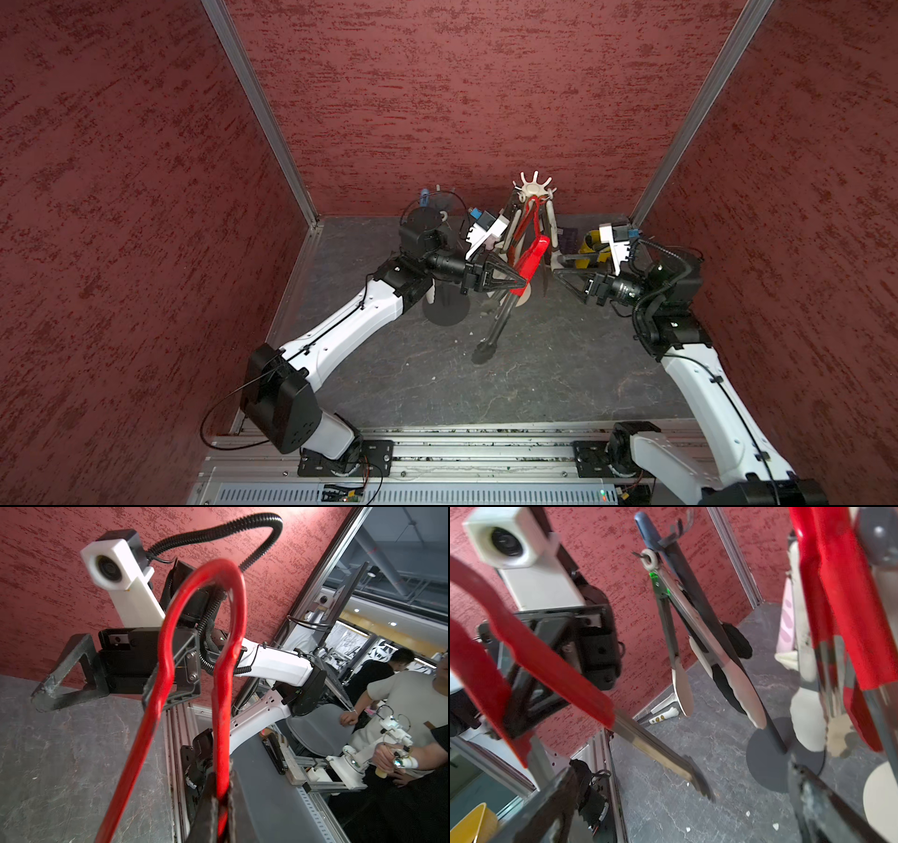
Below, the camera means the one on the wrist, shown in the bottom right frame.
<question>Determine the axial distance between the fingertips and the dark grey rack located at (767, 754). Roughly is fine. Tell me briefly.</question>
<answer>Close to 27 cm.</answer>
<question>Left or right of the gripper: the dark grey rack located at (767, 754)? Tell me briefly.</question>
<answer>Going by the photo, right.</answer>
